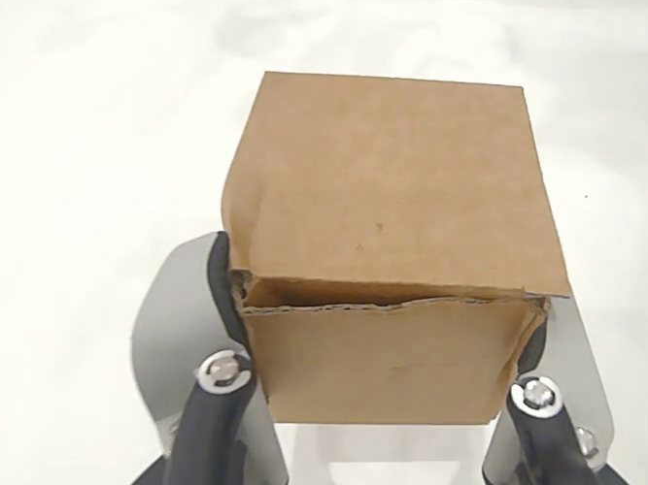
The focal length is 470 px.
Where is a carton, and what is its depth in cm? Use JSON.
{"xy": [397, 198], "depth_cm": 11.3}
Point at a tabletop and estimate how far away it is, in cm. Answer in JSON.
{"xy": [17, 150], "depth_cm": 30.5}
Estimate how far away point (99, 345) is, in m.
0.25
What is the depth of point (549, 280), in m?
0.10
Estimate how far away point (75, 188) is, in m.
0.29
